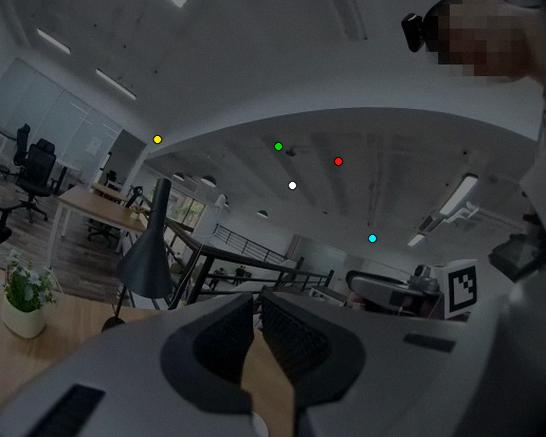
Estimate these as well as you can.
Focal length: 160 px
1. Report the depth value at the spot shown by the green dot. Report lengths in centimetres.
Around 383 centimetres.
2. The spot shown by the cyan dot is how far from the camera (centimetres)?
Around 545 centimetres.
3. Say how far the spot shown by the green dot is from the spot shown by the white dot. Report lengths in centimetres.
Around 194 centimetres.
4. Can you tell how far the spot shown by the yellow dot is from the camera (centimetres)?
Around 370 centimetres.
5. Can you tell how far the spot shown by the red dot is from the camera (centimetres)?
Around 340 centimetres.
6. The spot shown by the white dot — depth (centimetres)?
Around 557 centimetres.
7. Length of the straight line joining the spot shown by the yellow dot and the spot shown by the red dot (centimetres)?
Around 504 centimetres.
